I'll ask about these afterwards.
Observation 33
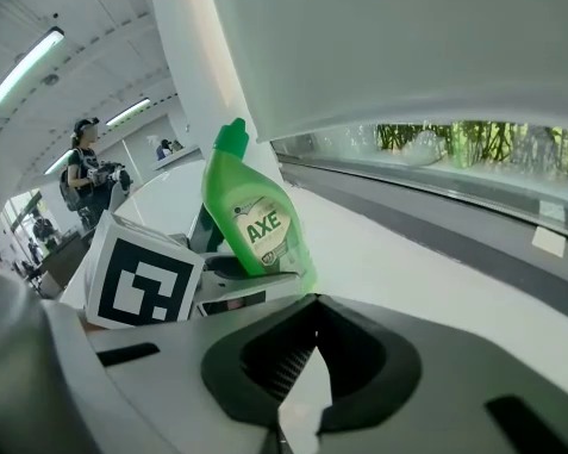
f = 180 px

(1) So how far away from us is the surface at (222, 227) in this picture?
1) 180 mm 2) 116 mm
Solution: 1) 180 mm
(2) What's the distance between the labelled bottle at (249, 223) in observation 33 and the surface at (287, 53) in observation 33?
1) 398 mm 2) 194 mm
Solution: 2) 194 mm
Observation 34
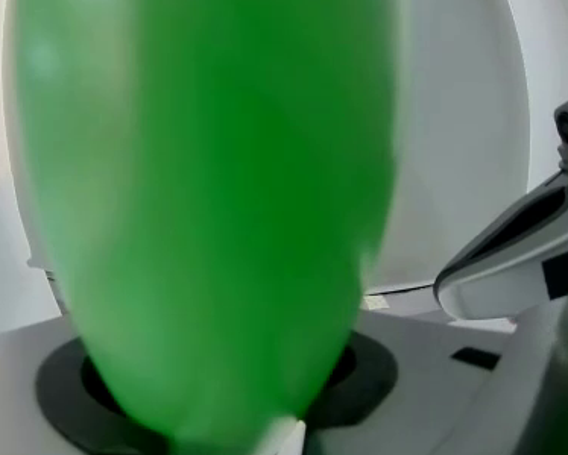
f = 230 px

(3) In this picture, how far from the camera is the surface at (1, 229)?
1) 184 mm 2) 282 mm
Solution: 1) 184 mm
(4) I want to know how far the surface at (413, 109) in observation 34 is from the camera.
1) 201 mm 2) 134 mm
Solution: 1) 201 mm
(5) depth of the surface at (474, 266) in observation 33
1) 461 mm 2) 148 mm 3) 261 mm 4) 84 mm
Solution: 2) 148 mm
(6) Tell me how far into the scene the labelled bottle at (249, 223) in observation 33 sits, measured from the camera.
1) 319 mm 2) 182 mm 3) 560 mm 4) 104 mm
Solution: 2) 182 mm
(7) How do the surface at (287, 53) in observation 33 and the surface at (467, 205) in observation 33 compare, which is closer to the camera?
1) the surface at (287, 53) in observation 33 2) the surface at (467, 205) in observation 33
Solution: 1) the surface at (287, 53) in observation 33
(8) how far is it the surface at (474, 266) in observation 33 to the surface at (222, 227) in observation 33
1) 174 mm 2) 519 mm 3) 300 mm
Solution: 3) 300 mm
